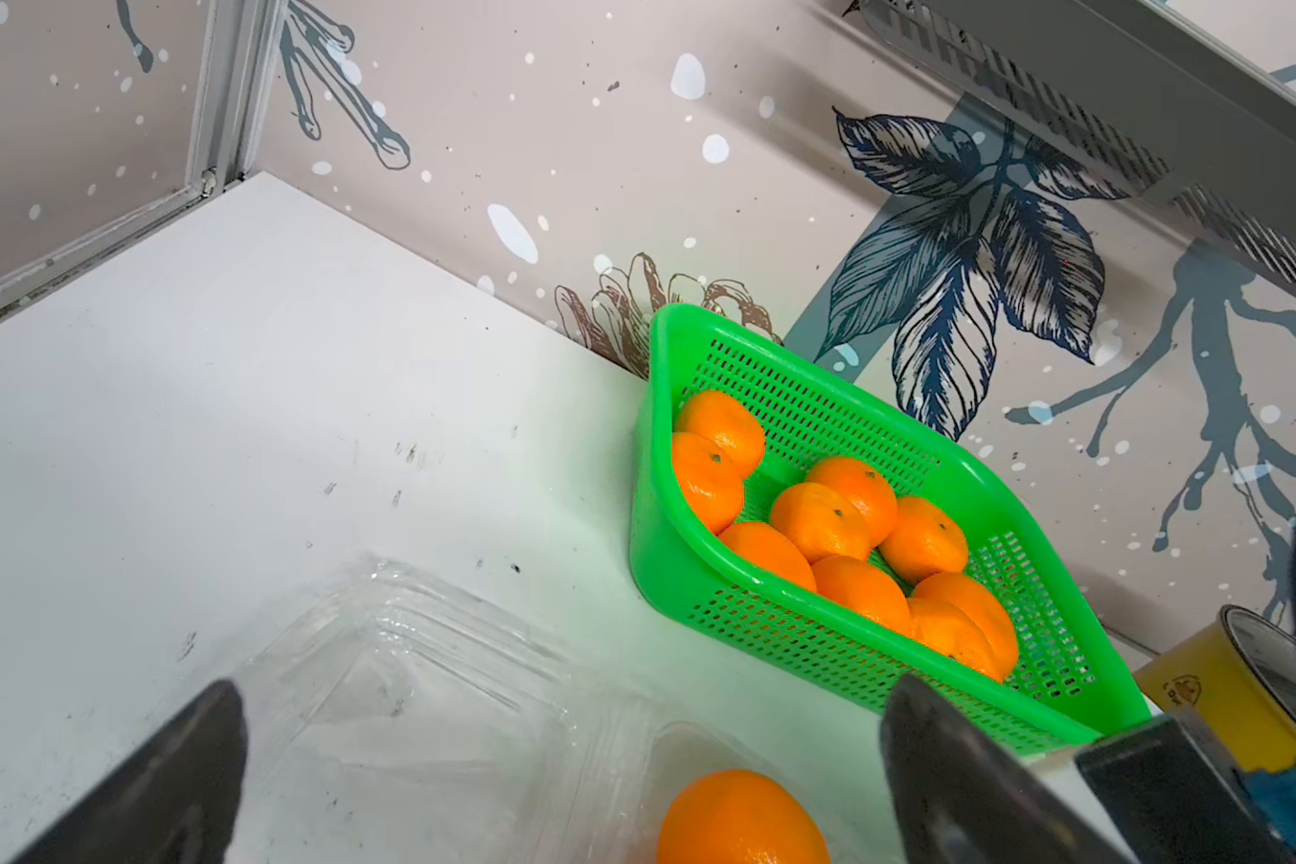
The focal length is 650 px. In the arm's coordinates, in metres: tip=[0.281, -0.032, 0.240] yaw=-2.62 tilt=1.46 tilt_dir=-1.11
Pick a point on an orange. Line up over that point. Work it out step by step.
Orange: pixel (744, 860)
Where the gripper would land: below the picture
Error right in the picture ≈ 0.167 m
Error up in the picture ≈ 0.056 m
Picture right, in the arm's axes = (cos(yaw), sin(yaw)) = (cos(-2.62), sin(-2.62)) = (-0.867, -0.498)
Picture up, in the arm's axes = (-sin(yaw), cos(yaw)) = (0.498, -0.867)
Move = error right × picture right + error up × picture up = 0.167 × (-0.867, -0.498) + 0.056 × (0.498, -0.867) = (-0.117, -0.132) m
Goal = tip + move = (0.281, -0.032) + (-0.117, -0.132) = (0.164, -0.164) m
Length of the move = √((-0.117)² + (-0.132)²) = 0.176 m
Lined up to begin with (within 0.02 m)? 0.176 ≥ 0.02, so no
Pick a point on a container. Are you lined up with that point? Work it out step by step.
Container: pixel (463, 780)
Where the gripper would land: below the picture
Error right in the picture ≈ 0.067 m
Error up in the picture ≈ 0.092 m
Picture right, in the arm's axes = (cos(yaw), sin(yaw)) = (cos(-2.62), sin(-2.62)) = (-0.867, -0.498)
Picture up, in the arm's axes = (-sin(yaw), cos(yaw)) = (0.498, -0.867)
Move = error right × picture right + error up × picture up = 0.067 × (-0.867, -0.498) + 0.092 × (0.498, -0.867) = (-0.012, -0.113) m
Goal = tip + move = (0.281, -0.032) + (-0.012, -0.113) = (0.269, -0.145) m
Length of the move = √((-0.012)² + (-0.113)²) = 0.114 m
Lined up (within 0.02 m)? 0.114 ≥ 0.02, so no
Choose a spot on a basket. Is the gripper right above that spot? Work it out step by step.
Basket: pixel (1018, 708)
Where the gripper would land: below the picture
Error right in the picture ≈ 0.362 m
Error up in the picture ≈ 0.144 m
Picture right, in the arm's axes = (cos(yaw), sin(yaw)) = (cos(-2.62), sin(-2.62)) = (-0.867, -0.498)
Picture up, in the arm's axes = (-sin(yaw), cos(yaw)) = (0.498, -0.867)
Move = error right × picture right + error up × picture up = 0.362 × (-0.867, -0.498) + 0.144 × (0.498, -0.867) = (-0.242, -0.305) m
Goal = tip + move = (0.281, -0.032) + (-0.242, -0.305) = (0.039, -0.337) m
Length of the move = √((-0.242)² + (-0.305)²) = 0.389 m
Lined up (within 0.02 m)? 0.389 ≥ 0.02, so no
